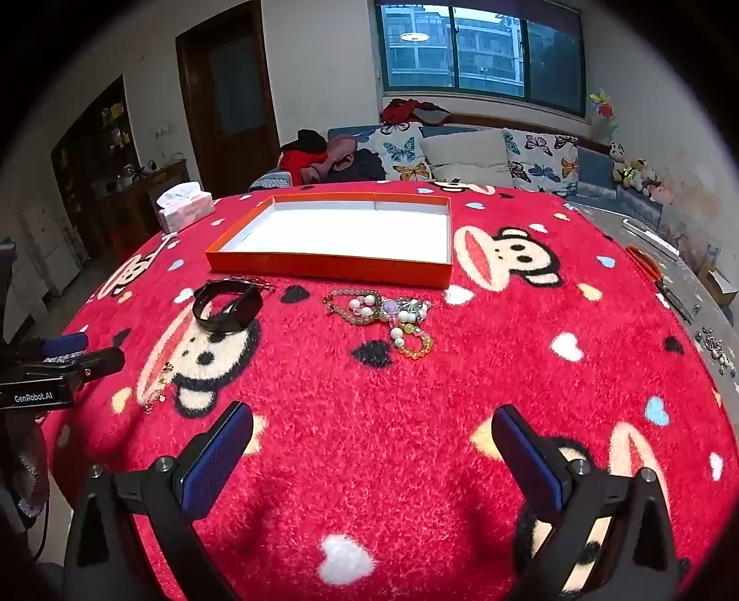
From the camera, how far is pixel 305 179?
55.10 inches

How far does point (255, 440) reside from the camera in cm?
16.6

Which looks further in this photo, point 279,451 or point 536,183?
point 536,183

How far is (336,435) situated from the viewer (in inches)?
6.61

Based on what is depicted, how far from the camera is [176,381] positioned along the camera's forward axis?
0.205 meters

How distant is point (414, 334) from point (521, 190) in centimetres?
48.8

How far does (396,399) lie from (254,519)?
12.1cm

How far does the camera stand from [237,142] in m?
2.020

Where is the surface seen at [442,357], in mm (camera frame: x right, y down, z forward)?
(56, 29, 211)

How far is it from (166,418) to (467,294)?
0.964ft

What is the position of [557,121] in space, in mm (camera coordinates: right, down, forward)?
(1767, -1868, 1737)

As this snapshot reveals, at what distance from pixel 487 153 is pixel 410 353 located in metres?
1.859

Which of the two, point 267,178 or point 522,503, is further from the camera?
point 267,178

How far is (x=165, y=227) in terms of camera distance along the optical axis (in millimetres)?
499

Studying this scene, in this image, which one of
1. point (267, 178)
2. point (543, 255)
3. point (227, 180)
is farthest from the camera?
point (227, 180)

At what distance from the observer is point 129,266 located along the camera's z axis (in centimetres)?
41.6

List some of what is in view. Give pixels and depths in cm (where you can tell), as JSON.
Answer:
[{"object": "black wristband", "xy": [226, 307]}, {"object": "tissue pack", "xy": [184, 208], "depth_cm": 48.1}, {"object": "thin gold chain", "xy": [157, 388]}]

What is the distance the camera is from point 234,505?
13.1 cm
